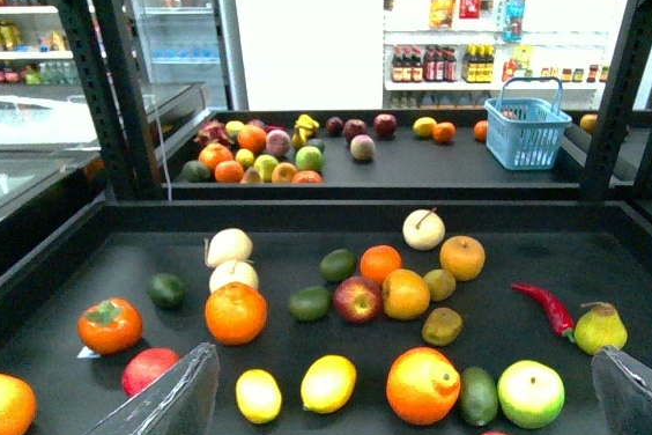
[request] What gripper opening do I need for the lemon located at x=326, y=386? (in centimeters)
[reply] Maybe 6.8 centimeters.
